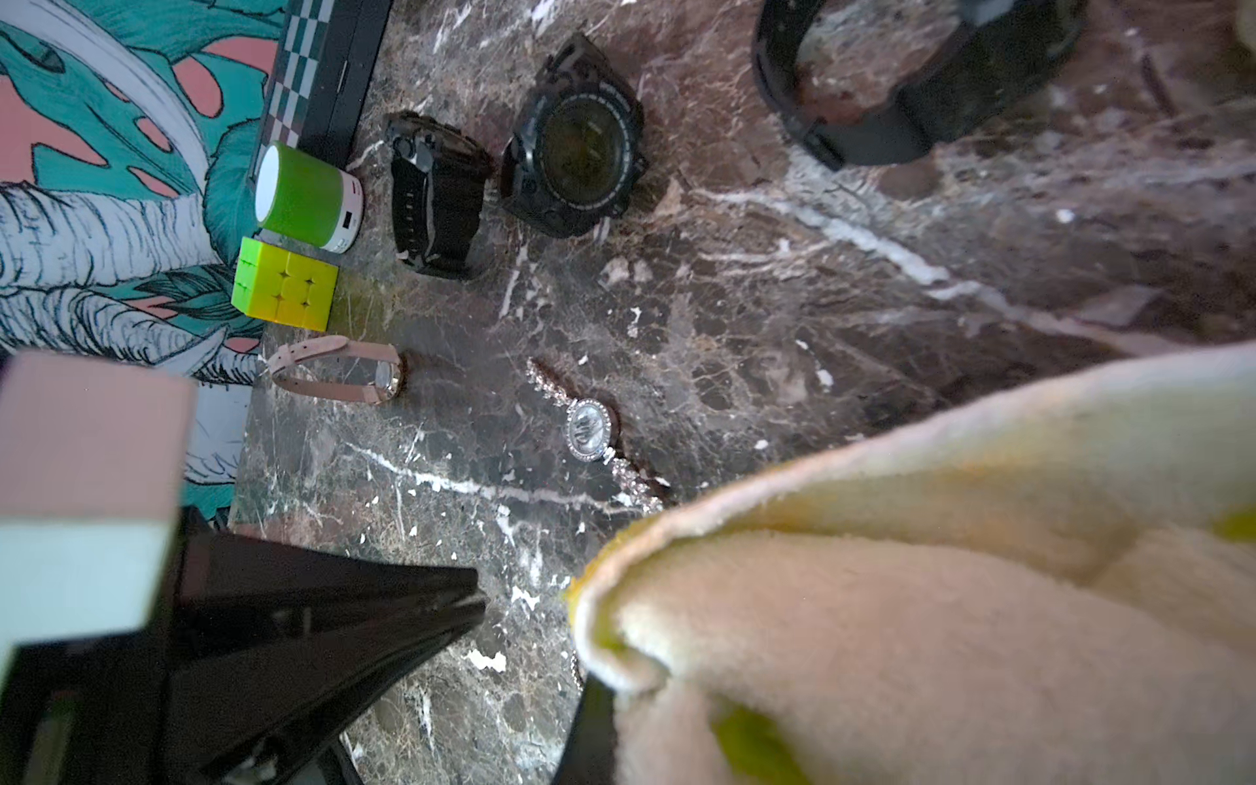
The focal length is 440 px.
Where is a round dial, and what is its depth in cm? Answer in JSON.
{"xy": [591, 420], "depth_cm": 19.1}
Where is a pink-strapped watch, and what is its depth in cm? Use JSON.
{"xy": [290, 355], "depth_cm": 25.5}
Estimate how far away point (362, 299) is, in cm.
34.6
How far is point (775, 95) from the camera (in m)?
0.134
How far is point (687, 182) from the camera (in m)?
0.177
